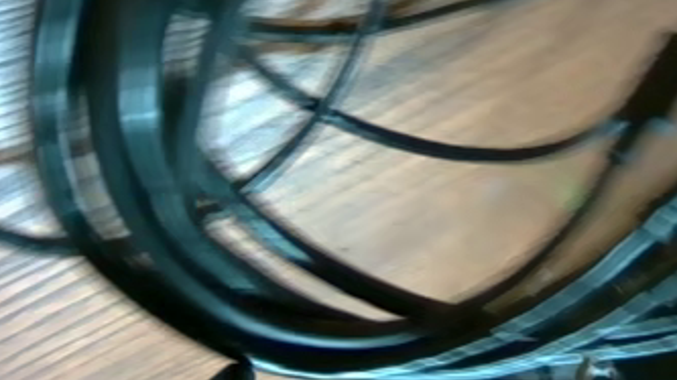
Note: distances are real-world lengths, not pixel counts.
Can you estimate how far pixel column 568, row 120 is from pixel column 100, row 328?
19.1 cm
need distance pixel column 198, row 96 to pixel column 448, row 259
16.1 cm
I'd like the distance from the camera to pixel column 568, row 120.
26.2 cm
